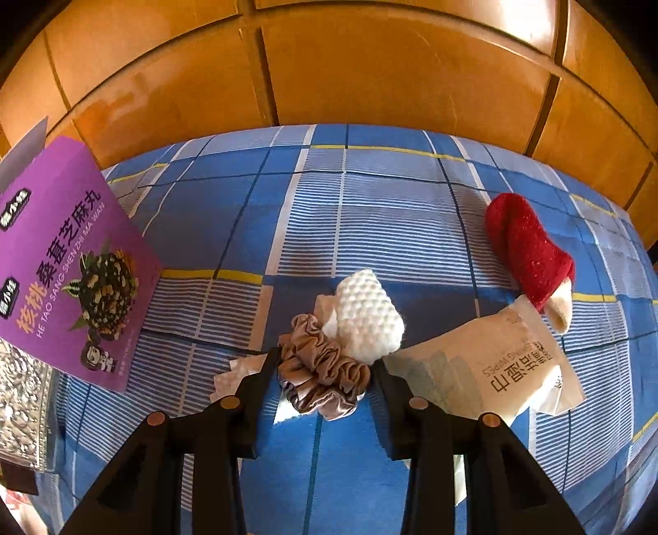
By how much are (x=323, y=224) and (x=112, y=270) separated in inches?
5.74

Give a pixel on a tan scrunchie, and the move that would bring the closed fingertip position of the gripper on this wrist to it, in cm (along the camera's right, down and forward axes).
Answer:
(320, 370), offset (-0.2, -0.3, -3.0)

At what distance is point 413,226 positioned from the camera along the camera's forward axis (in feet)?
0.570

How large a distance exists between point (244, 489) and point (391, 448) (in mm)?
91

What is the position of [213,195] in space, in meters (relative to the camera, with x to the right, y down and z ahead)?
(-0.100, -0.083, 0.204)

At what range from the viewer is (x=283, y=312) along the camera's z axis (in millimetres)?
148

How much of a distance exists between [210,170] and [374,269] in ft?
0.655

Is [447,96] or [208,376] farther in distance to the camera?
[447,96]

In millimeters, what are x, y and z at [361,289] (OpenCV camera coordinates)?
(18, 1, 117)

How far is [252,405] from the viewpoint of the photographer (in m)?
0.076

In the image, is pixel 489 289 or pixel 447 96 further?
pixel 447 96

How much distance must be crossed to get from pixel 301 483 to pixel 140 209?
281 mm

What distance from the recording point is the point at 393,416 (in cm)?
7.3

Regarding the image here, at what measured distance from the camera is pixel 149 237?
0.609 feet

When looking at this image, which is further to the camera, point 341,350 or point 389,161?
point 389,161

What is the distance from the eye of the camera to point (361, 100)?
25.0cm

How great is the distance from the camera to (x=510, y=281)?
14.8 centimetres

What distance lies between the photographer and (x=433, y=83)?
21.0 centimetres
